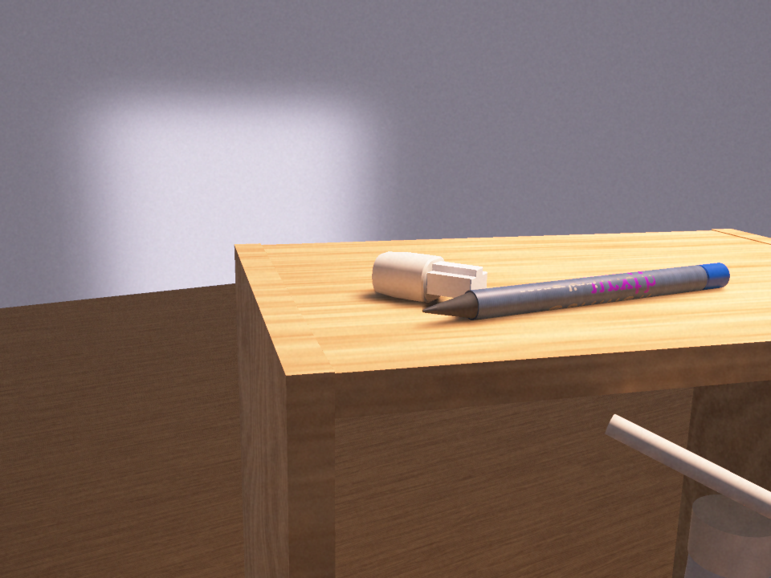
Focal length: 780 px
Ranking the pen near <581, 291> and the spot at pixel <509, 524> by distance from the camera, which comes out farther?
Between the pen near <581, 291> and the spot at pixel <509, 524>, the one lying at greater depth is the spot at pixel <509, 524>.

How far from the camera would you say the plug near <424, 277> is, in cm?
The estimated depth of the plug near <424, 277> from the camera is 23.7 centimeters.

How far is the spot at pixel <636, 553> from where the picture was taken, in cm?
The spot at pixel <636, 553> has a depth from the camera of 204.4 centimeters.

Quick one: depth of the spot at pixel <455, 347>, in cm?
Measured from the camera, the spot at pixel <455, 347> is 20.0 centimeters away.

How much more remote from the camera is the spot at pixel <679, 556> than the spot at pixel <475, 388>, in cm?
The depth of the spot at pixel <679, 556> exceeds that of the spot at pixel <475, 388> by 24.2 centimeters.

Taking the spot at pixel <393, 370> as the reference, how far behind it is the spot at pixel <227, 454> in depth, in cm?
The difference in camera distance, the spot at pixel <227, 454> minus the spot at pixel <393, 370>, is 239.3 centimeters.

